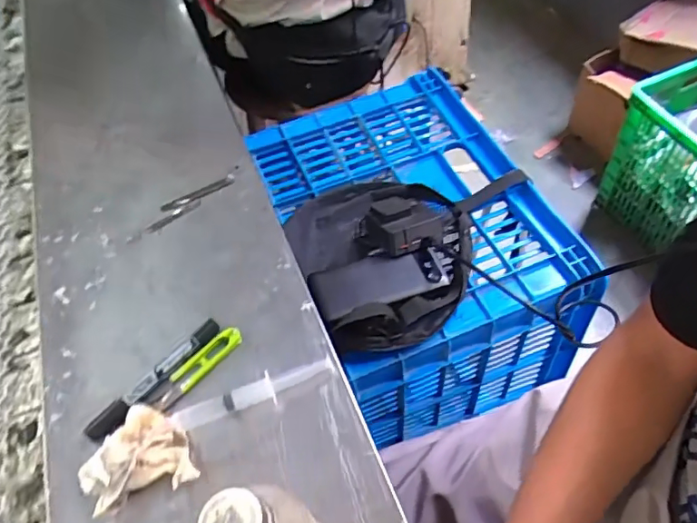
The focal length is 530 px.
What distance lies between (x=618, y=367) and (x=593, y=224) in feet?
3.84

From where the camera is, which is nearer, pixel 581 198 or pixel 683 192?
pixel 683 192

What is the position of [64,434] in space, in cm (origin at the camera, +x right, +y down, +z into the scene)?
(-22.8, 13.9, 44.0)

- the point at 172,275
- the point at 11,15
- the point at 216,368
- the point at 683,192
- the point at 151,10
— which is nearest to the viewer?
the point at 216,368

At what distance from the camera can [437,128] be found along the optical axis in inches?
31.11

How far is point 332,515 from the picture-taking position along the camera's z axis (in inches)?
15.78

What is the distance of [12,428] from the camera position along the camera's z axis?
0.49m

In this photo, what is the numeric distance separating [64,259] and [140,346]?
14.8cm

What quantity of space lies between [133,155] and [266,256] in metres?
0.25

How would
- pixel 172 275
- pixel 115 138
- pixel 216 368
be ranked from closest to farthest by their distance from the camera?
pixel 216 368 < pixel 172 275 < pixel 115 138

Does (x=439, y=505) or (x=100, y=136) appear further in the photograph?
(x=100, y=136)

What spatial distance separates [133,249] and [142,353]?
0.444ft

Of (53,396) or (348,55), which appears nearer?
(53,396)

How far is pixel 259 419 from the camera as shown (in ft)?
1.46

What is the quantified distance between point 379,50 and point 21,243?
0.58 m

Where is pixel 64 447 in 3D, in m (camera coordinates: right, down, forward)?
(-0.224, 0.147, 0.433)

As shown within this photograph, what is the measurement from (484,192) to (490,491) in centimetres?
37.5

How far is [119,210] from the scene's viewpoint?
61.2 cm

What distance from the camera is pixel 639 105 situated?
1181 millimetres

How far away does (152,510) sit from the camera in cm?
40.4

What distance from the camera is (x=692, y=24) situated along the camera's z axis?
129.2 cm

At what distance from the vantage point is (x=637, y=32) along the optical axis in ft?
4.55

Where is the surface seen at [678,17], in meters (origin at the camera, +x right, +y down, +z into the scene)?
(0.870, -0.643, 1.335)
